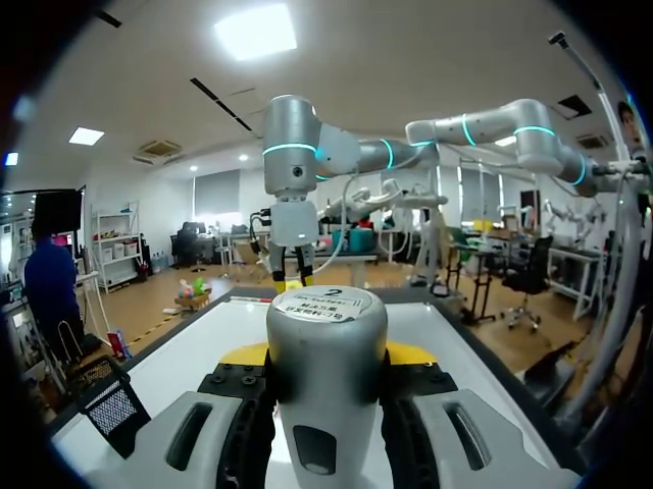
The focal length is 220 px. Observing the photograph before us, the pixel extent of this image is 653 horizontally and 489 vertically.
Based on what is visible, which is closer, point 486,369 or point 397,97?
point 486,369

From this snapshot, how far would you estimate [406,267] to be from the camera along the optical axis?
4099 mm

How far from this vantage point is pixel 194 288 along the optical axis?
2228 mm

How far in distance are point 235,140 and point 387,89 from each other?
284.3 cm

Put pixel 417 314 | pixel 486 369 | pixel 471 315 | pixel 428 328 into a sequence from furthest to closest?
pixel 471 315 > pixel 417 314 > pixel 428 328 > pixel 486 369

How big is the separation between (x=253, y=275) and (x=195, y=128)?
2.879 metres

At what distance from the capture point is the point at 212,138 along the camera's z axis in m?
3.060

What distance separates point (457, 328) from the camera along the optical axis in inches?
15.41

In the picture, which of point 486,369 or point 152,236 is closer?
point 486,369

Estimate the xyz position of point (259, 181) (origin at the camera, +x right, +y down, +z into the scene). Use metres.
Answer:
(-1.772, -1.739, 4.909)

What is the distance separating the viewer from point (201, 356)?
30.3cm

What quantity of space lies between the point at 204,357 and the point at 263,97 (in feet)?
9.477

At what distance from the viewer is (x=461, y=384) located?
0.226 metres

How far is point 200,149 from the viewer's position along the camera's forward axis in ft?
11.303

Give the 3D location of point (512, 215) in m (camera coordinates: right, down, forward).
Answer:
(3.305, -0.678, 2.882)

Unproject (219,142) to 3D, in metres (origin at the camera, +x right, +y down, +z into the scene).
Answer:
(-2.134, -2.109, 3.330)

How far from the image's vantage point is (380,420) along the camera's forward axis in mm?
194

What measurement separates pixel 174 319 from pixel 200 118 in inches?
108.24

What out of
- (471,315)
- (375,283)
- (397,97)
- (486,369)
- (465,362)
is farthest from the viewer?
(375,283)

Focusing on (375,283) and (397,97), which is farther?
(375,283)

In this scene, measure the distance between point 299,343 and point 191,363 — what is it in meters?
0.349

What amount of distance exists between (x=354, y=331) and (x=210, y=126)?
3.781 meters

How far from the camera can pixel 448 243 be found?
2.255 meters
